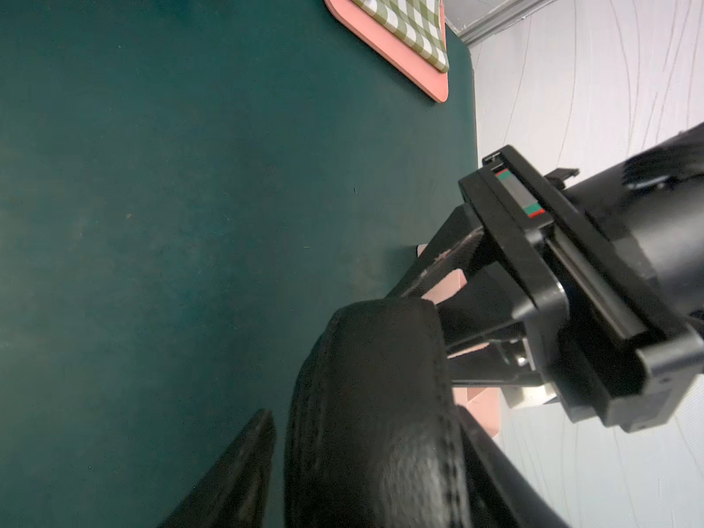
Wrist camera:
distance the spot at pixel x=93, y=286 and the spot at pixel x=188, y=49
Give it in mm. 201 millimetres
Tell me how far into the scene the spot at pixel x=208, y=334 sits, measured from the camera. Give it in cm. 25.5 centimetres
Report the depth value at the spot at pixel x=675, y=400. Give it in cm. 10.3 centimetres
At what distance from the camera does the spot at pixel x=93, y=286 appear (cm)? 20.2 centimetres
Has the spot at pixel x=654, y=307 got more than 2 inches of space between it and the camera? Yes
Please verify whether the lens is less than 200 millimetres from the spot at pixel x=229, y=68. No
